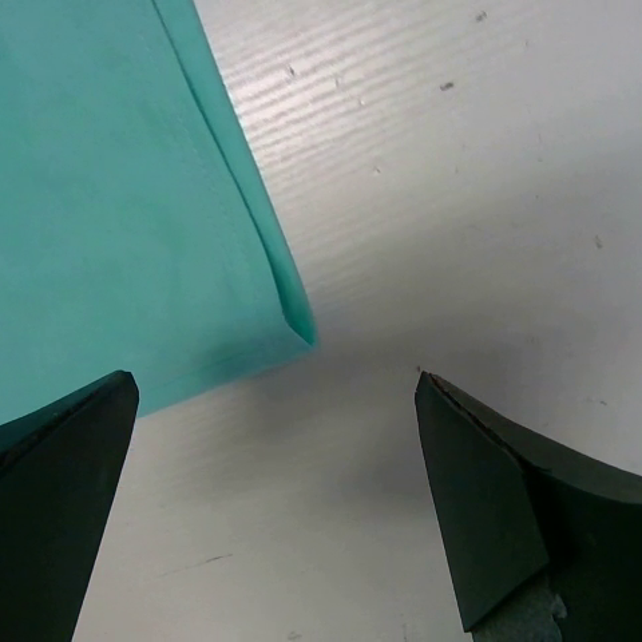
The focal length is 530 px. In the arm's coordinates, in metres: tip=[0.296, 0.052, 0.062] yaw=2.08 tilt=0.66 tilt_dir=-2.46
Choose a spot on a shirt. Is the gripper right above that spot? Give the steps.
Shirt: pixel (31, 201)
Going straight down, the gripper lands at: (297, 341)
Error right in the image ≈ -0.100 m
Error up in the image ≈ 0.050 m
Image right, in the arm's axes = (cos(yaw), sin(yaw)) = (cos(2.08), sin(2.08)) = (-0.487, 0.873)
Image up, in the arm's axes = (-sin(yaw), cos(yaw)) = (-0.873, -0.487)
Move = error right × image right + error up × image up = -0.100 × (-0.487, 0.873) + 0.050 × (-0.873, -0.487) = (0.005, -0.112) m
Target = tip + move = (0.296, 0.052) + (0.005, -0.112) = (0.301, -0.060) m
Distance to move = √(0.005² + (-0.112)²) = 0.112 m
Lined up (within 0.02 m)? 0.112 ≥ 0.02, so no
